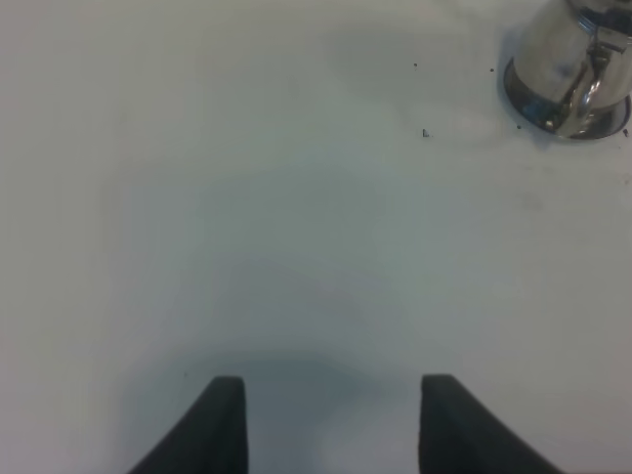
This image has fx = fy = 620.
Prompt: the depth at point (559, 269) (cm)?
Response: 39.0 centimeters

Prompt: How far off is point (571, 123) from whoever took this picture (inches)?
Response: 16.8 inches

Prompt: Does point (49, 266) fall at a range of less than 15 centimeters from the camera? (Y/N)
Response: N

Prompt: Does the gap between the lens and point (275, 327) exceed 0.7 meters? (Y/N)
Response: N

